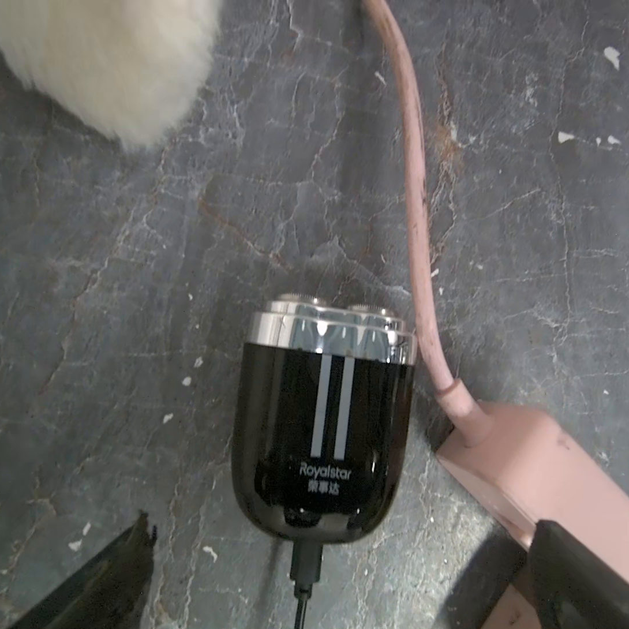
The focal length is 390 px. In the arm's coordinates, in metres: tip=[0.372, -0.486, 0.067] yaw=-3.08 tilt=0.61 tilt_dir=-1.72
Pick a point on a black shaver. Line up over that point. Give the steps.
Black shaver: at (326, 376)
Spot straight below the gripper: (336, 534)
Error right in the image ≈ -0.004 m
Error up in the image ≈ 0.040 m
Image right, in the arm's axes = (cos(yaw), sin(yaw)) = (cos(-3.08), sin(-3.08)) = (-0.998, -0.062)
Image up, in the arm's axes = (-sin(yaw), cos(yaw)) = (0.062, -0.998)
Move = error right * image right + error up * image up = -0.004 * (-0.998, -0.062) + 0.040 * (0.062, -0.998) = (0.006, -0.040) m
Goal = tip + move = (0.372, -0.486) + (0.006, -0.040) = (0.378, -0.526) m
Distance to move = sqrt(0.006^2 + (-0.040)^2) = 0.040 m
Lined up already (within 0.02 m)? 0.040 >= 0.02, so no
